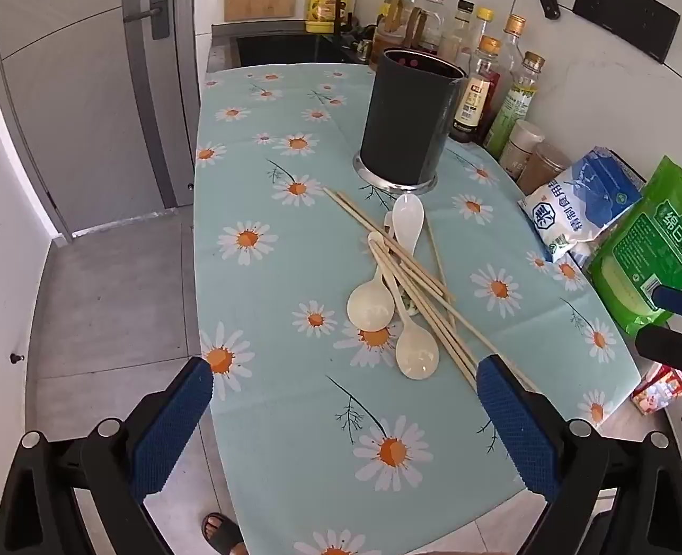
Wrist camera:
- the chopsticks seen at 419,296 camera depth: 30.5cm
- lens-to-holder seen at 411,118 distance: 33.0cm
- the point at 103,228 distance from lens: 140.2cm
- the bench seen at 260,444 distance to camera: 22.0cm
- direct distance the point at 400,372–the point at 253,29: 120.6cm
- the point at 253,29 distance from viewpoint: 89.6cm
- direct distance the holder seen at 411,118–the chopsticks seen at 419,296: 19.8cm
